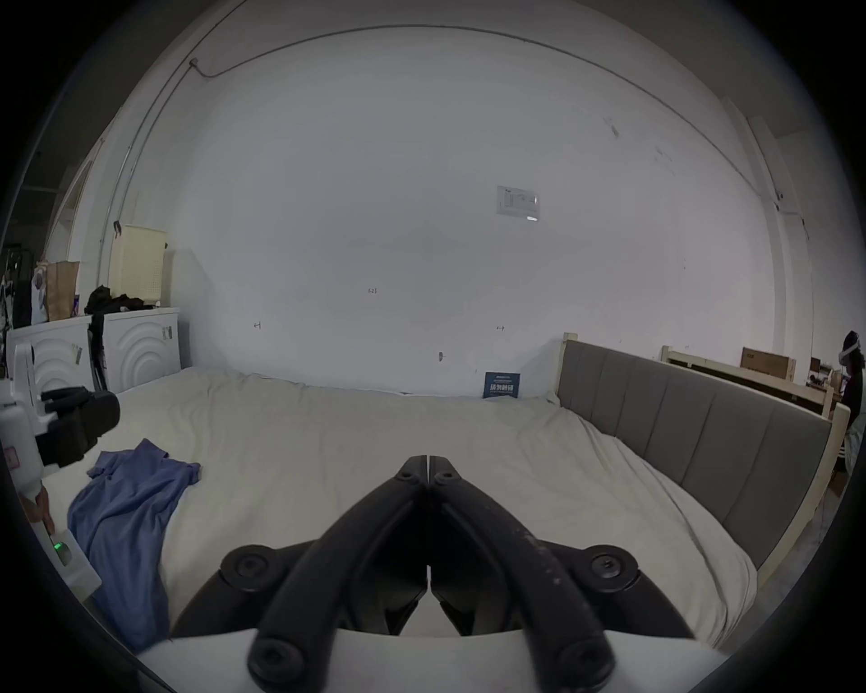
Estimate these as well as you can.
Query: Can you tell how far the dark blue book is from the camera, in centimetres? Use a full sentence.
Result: In this image, the depth of the dark blue book is roughly 121 cm.
